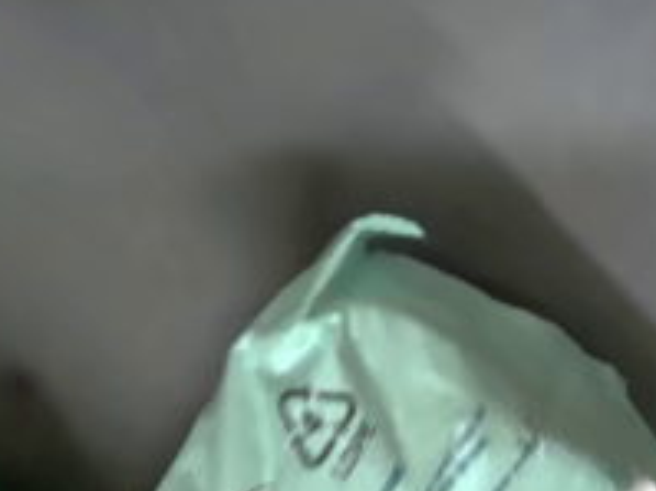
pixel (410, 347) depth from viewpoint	125 millimeters
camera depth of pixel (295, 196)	150 millimeters
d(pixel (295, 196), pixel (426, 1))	31 millimeters
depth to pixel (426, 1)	144 millimeters
